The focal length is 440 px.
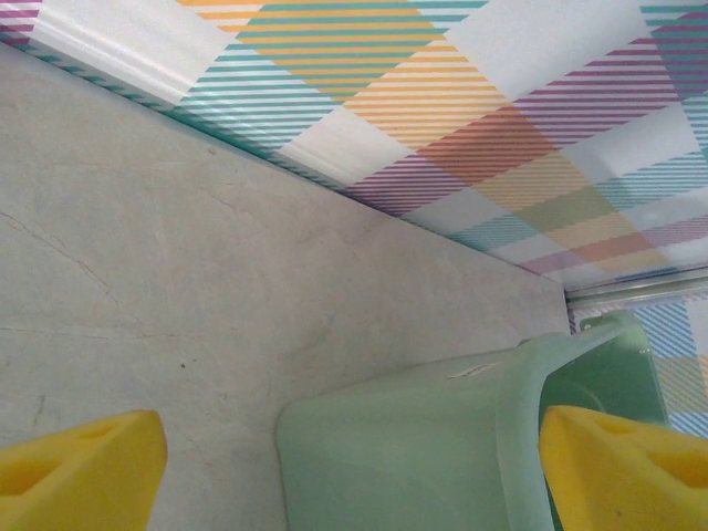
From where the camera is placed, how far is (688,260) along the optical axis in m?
0.664

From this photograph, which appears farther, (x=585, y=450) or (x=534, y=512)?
(x=534, y=512)

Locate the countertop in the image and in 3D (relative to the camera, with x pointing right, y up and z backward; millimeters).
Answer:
[167, 278], at (-115, -7, -276)

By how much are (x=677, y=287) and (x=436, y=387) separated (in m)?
0.704

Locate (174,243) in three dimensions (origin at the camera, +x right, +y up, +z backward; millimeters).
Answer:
(-114, 15, -284)

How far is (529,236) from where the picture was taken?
0.557 meters

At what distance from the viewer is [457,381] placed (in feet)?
0.713

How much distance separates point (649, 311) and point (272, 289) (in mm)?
722

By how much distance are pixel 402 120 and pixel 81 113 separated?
0.216 m

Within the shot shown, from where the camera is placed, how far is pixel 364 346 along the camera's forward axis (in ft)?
1.273

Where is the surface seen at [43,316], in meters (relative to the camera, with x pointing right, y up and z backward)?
(-0.158, -0.026, -0.224)

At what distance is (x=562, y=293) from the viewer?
2.552ft

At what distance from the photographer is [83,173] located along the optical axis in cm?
25.3

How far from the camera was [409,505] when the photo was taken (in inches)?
8.29

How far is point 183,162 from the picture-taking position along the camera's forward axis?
0.301m

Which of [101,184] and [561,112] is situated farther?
[561,112]

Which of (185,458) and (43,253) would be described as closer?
(43,253)

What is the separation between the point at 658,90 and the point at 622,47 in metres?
0.063
